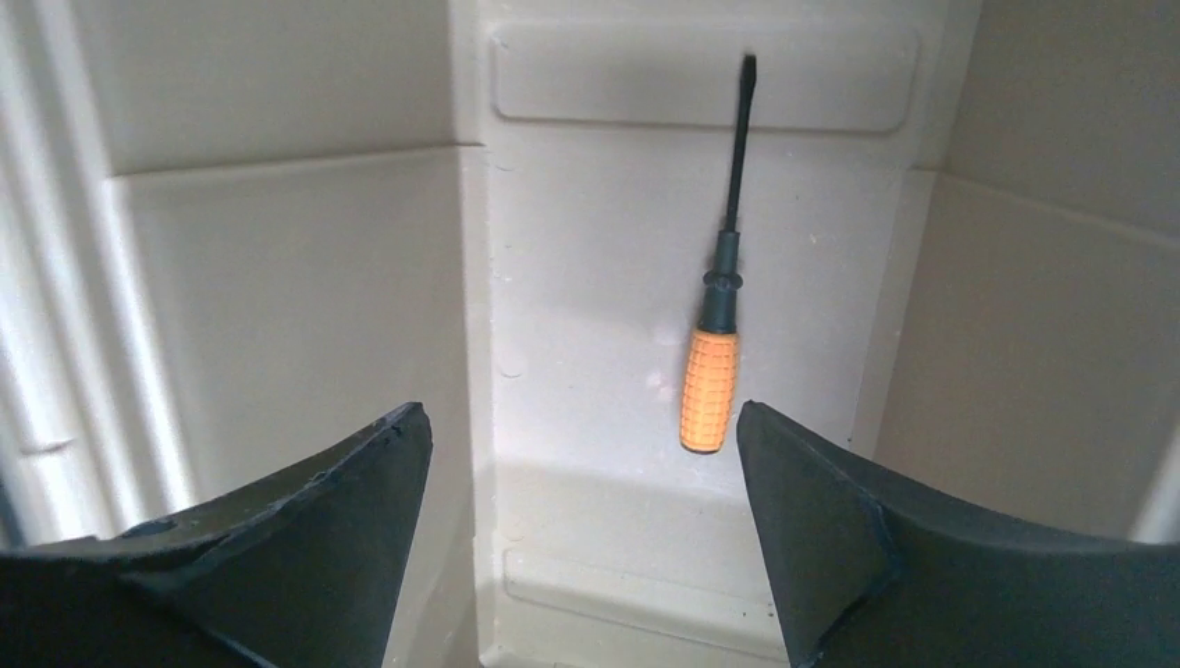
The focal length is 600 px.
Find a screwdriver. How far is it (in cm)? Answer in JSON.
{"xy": [710, 375], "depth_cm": 25.2}
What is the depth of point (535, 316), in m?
0.283
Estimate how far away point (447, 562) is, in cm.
29.8
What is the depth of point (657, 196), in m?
0.250
